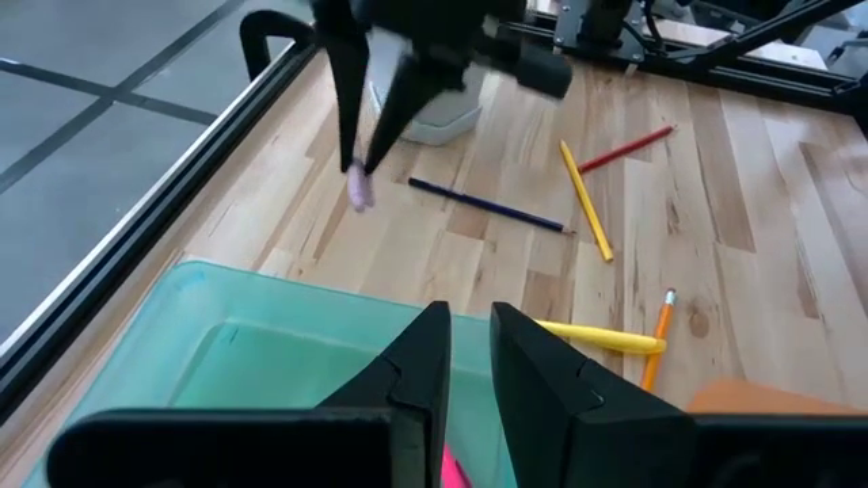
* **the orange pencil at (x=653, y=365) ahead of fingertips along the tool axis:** 198 millimetres
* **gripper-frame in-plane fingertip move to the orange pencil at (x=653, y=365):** right 160 millimetres; down 150 millimetres
